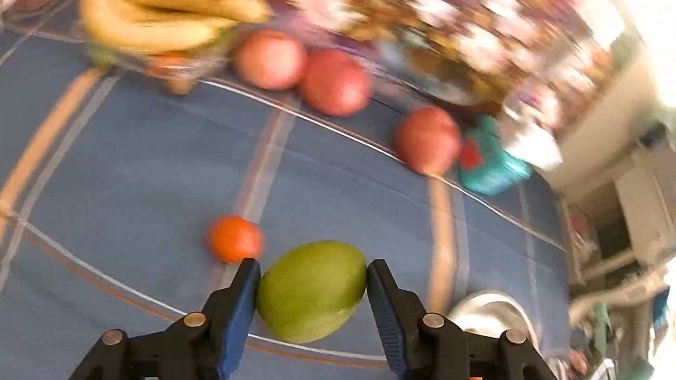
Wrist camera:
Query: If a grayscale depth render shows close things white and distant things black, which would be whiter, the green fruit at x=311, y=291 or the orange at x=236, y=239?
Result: the green fruit
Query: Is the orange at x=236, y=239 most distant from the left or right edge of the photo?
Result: right
